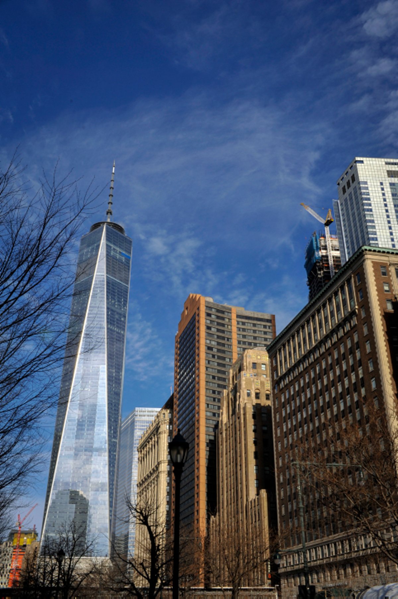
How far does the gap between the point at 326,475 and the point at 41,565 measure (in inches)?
2410

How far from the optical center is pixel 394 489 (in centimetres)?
3419

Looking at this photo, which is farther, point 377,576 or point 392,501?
point 377,576

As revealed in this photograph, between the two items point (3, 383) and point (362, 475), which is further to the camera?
point (362, 475)

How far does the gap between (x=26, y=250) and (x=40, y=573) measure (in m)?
70.1

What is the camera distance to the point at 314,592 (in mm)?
28203

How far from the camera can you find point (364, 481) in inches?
1374

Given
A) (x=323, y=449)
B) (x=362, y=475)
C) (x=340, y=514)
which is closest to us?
(x=362, y=475)

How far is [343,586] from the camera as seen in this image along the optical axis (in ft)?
257

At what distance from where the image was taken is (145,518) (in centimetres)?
3150

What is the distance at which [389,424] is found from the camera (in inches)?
2354

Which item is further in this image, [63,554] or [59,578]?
[59,578]

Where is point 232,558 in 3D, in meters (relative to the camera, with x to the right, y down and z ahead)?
(4.57, 35.11, 76.12)

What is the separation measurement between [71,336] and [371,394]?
6463cm

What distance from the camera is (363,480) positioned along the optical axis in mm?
33031

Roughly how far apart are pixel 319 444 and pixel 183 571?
29.7 m

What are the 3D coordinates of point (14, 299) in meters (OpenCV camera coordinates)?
(-4.91, 0.01, 14.93)

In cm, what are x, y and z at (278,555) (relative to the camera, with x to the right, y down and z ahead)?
(553, 1782, 3903)

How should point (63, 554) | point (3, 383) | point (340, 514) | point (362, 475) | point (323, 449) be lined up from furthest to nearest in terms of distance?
1. point (340, 514)
2. point (323, 449)
3. point (63, 554)
4. point (362, 475)
5. point (3, 383)

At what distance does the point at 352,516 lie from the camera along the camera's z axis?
3089 centimetres

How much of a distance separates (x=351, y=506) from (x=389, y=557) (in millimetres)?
7783

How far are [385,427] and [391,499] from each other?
786 centimetres

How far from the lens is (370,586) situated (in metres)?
70.7
